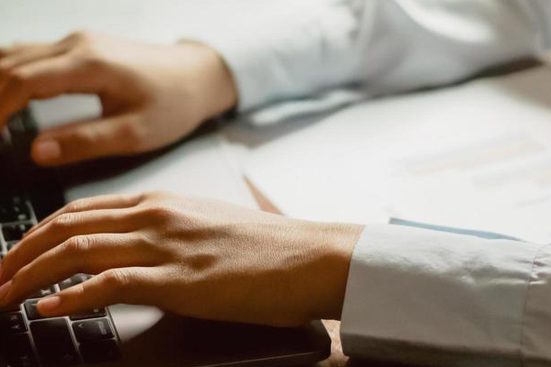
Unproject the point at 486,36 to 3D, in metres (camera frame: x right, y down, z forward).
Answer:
(0.19, -0.13, 1.05)

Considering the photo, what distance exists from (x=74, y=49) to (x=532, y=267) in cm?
41

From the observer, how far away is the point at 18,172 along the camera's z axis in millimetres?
864

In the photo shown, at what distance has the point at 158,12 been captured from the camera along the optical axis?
112 cm

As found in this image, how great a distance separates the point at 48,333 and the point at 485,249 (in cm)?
28

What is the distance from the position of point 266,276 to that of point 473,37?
1.38 feet

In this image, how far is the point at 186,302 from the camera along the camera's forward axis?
0.70 m

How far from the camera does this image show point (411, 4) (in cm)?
103

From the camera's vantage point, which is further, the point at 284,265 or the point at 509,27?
the point at 509,27

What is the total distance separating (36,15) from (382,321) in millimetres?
548

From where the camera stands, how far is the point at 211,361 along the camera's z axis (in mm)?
686

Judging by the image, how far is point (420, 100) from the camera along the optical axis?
101cm

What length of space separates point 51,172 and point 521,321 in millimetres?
372

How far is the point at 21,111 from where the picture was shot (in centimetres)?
93

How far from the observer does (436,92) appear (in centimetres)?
103

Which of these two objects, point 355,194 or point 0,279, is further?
point 355,194

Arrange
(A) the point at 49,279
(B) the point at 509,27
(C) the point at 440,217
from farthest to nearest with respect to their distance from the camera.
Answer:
1. (B) the point at 509,27
2. (C) the point at 440,217
3. (A) the point at 49,279

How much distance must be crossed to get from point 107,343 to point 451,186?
319mm

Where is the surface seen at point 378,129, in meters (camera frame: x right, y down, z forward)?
(0.09, -0.05, 0.97)

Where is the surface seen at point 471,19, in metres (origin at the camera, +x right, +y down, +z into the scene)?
(0.18, -0.15, 1.05)

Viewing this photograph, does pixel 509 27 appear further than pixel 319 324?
Yes

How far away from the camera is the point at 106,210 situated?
0.75m

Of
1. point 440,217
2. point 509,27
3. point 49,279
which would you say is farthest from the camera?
point 509,27
